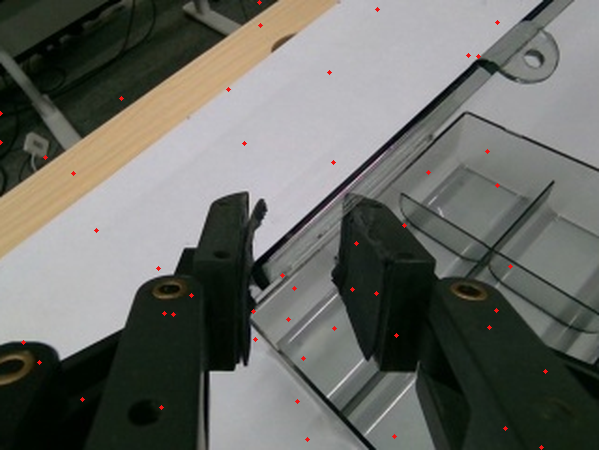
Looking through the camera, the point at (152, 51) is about 65.1 inches away.
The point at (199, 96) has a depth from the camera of 16.3 inches.
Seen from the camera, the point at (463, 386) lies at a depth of 2.5 inches.
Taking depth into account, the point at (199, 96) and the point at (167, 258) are 8.0 inches apart.
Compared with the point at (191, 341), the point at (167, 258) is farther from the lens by 8.8 inches.
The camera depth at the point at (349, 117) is 13.1 inches.
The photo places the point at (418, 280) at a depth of 3.1 inches.
